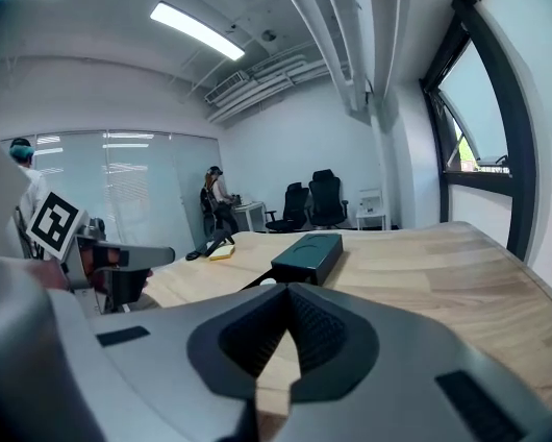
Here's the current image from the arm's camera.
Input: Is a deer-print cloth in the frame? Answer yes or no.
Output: no
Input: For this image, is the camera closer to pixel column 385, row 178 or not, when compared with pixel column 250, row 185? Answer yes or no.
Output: yes
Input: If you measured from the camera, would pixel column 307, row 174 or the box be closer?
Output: box
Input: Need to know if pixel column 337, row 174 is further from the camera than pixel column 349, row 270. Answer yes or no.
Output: yes
